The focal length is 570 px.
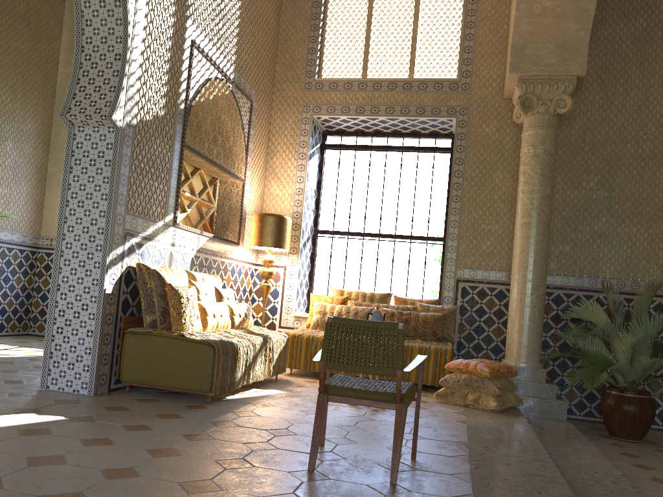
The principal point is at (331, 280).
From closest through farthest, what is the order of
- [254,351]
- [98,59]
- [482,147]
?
1. [98,59]
2. [254,351]
3. [482,147]

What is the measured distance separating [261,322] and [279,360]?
2.57 meters

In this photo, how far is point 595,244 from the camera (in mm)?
10135

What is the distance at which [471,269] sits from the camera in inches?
416

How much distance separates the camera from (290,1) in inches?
458

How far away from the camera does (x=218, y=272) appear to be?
969cm

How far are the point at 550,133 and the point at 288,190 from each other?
16.2ft

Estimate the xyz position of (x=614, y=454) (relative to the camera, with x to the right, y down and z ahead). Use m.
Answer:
(3.77, 2.32, 7.63)

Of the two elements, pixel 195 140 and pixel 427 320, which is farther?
pixel 427 320

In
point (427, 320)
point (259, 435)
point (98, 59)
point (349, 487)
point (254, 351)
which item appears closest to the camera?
point (349, 487)

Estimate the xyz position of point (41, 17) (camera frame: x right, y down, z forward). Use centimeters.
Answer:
(-614, -557, 1212)

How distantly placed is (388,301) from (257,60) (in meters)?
5.08

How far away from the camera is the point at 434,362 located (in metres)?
9.30

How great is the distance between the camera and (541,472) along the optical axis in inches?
197

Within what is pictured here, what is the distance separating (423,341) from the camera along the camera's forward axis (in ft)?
32.1

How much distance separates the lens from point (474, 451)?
5.55 meters

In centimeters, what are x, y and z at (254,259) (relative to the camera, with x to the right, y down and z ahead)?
(-151, -41, 1131)

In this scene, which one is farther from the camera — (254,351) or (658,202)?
(658,202)

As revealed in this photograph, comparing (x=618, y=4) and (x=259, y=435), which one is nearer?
(x=259, y=435)

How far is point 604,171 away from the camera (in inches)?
400

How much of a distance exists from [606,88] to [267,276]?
694cm

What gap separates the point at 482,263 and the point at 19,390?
7.65 meters

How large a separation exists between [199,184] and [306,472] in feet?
20.3
